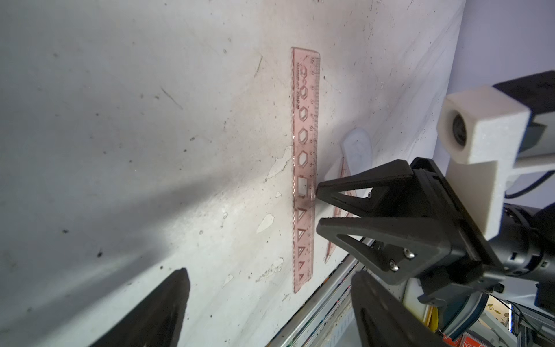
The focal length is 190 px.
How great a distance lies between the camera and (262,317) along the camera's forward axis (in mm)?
176

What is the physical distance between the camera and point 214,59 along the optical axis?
0.333ft

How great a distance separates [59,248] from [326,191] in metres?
0.172

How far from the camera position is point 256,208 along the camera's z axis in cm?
14.4

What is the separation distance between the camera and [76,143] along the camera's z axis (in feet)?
0.244

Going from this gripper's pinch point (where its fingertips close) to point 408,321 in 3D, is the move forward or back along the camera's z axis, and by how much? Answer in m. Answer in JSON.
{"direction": "back", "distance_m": 0.031}

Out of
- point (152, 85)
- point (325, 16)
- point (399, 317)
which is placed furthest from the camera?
point (325, 16)

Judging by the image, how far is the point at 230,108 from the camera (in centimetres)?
11.4

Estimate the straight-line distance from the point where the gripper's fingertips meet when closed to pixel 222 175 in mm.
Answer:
62

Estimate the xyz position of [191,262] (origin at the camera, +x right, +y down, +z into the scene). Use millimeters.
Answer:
(-49, 52, 118)

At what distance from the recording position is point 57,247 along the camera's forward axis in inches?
3.04

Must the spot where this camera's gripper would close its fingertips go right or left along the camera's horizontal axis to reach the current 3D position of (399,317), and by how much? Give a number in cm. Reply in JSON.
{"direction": "right", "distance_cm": 4.3}

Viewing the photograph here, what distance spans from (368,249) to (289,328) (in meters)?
0.132

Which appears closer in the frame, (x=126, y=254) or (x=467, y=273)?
(x=126, y=254)

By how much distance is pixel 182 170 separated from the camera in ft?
0.338

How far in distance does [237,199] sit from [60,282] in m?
0.085

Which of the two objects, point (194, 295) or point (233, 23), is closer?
point (233, 23)

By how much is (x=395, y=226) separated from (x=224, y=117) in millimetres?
135

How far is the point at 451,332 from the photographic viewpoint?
709 millimetres

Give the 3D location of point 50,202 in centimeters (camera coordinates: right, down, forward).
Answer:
(-8.4, 1.1, 7.3)

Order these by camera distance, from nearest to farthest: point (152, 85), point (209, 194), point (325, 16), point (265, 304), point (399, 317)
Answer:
point (399, 317) → point (152, 85) → point (209, 194) → point (325, 16) → point (265, 304)

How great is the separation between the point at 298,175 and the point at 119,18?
13.7 cm

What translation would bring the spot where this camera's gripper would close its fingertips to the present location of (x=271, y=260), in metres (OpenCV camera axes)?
(-0.001, 0.022, 0.073)

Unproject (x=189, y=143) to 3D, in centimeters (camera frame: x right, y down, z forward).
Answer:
(-4.4, -1.3, 10.2)

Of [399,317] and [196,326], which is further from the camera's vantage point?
[196,326]

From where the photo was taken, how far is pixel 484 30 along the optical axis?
448 mm
